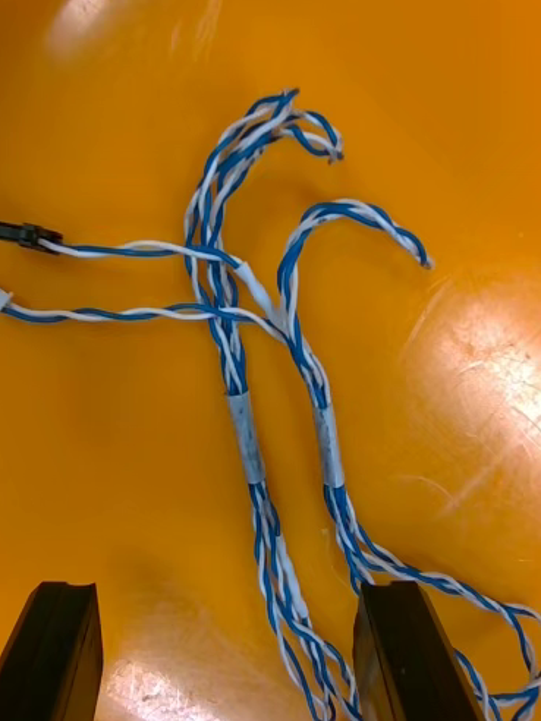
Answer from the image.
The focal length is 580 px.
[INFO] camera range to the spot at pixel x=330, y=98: 11.2 centimetres
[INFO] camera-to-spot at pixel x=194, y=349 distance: 12.1 centimetres
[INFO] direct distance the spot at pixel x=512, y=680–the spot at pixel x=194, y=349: 11.4 centimetres
